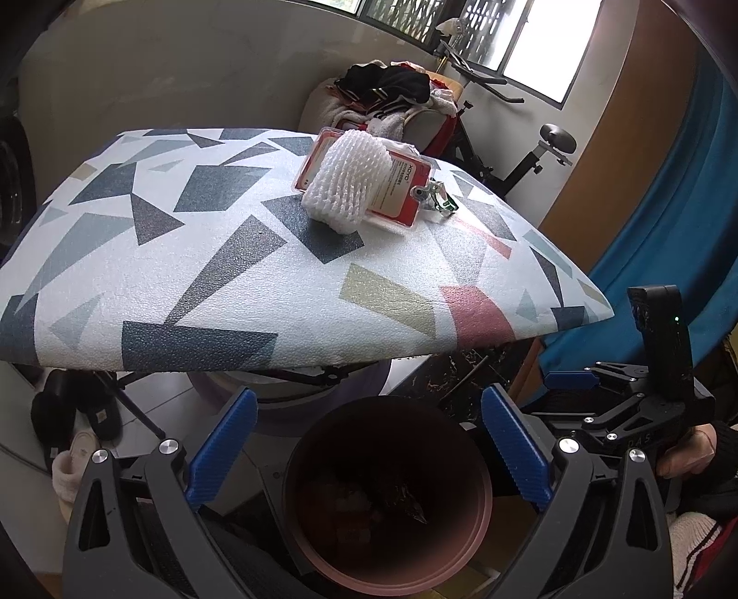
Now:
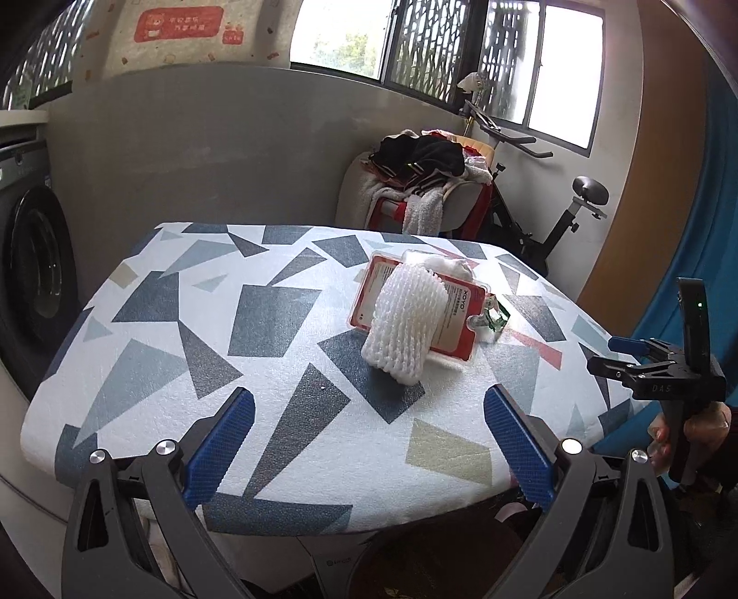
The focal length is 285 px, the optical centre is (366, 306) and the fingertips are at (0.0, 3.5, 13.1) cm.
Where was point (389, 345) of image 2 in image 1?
[328, 190]
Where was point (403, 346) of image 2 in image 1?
[342, 192]
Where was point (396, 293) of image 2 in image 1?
[340, 150]
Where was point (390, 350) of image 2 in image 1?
[329, 194]
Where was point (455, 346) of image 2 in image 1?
[398, 211]
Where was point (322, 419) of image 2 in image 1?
[256, 255]
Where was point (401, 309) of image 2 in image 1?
[343, 162]
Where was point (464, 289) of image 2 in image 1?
[409, 164]
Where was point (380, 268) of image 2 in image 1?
[328, 142]
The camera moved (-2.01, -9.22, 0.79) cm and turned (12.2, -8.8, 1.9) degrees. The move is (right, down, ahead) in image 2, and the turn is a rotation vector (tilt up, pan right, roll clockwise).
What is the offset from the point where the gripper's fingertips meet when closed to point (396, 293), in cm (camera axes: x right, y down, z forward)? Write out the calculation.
In image 1: (340, 150)
Lens distortion: too large to triangulate
Depth: about 29.5 cm
Right of the camera = (x - centre x) * depth / focal length = (396 - 366) * 29.5 / 285 = 3.1 cm
Down from the camera = (y - centre y) * depth / focal length = (293 - 306) * 29.5 / 285 = -1.3 cm
From the fingertips = (right, down, depth) - fingertips = (3.1, -1.3, 29.5) - (0.0, 3.5, 13.1) = (3.1, -4.8, 16.4) cm
If I closed now, would that point be between the fingertips? no
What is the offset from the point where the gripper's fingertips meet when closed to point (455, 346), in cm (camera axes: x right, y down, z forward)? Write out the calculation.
In image 1: (398, 211)
Lens distortion: too large to triangulate
Depth: about 32.9 cm
Right of the camera: about 10.7 cm
Down from the camera: about 4.7 cm
From the fingertips = (right, down, depth) - fingertips = (10.7, 4.7, 32.9) - (0.0, 3.5, 13.1) = (10.7, 1.2, 19.8) cm
If I closed now, would that point be between the fingertips? no
